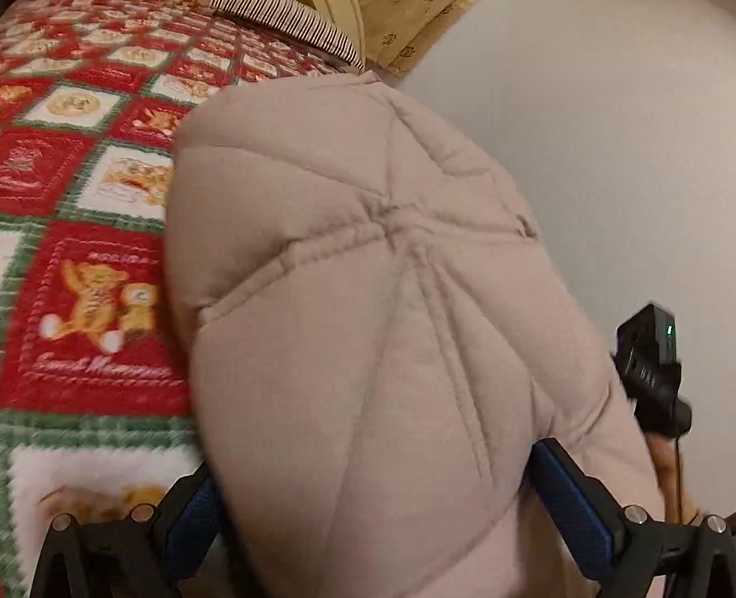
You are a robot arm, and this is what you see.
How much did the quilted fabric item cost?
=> I can't tell its price from the photo.
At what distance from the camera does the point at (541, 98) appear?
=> 133.3 centimeters
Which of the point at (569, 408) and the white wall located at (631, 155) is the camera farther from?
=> the white wall located at (631, 155)
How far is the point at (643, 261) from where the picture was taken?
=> 97.7 centimeters
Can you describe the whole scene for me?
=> A puffy, pinkish-beige quilted fabric item fills the middle of the view, with a dark gripper jaw on either side of it. To the left is a bed-like surface covered in a red, green and white patchwork print with teddy bears, and a plain pale surface is on the right. A black device with a small green light is near the right edge, and a striped item lies at the top.
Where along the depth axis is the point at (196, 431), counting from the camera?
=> 11.1 centimeters
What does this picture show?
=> It shows a gripper at a pinkish-beige quilted fabric item beside a colourful teddy bear patchwork cover.
